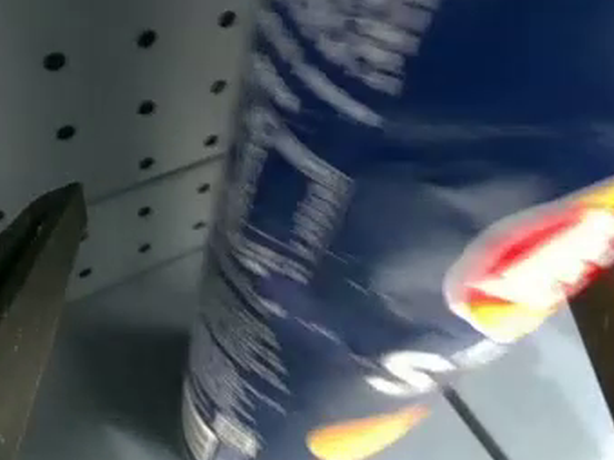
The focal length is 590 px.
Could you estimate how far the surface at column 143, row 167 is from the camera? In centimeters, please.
Close to 19.4 centimeters.

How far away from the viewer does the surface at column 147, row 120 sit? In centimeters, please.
17.7 centimeters.

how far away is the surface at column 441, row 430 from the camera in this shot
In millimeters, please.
It's 229 millimeters away.

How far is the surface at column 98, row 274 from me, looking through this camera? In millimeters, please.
Looks like 226 millimeters.

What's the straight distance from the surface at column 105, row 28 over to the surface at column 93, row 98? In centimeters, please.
I get 2.2 centimeters.

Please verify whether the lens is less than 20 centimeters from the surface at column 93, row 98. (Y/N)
Y.

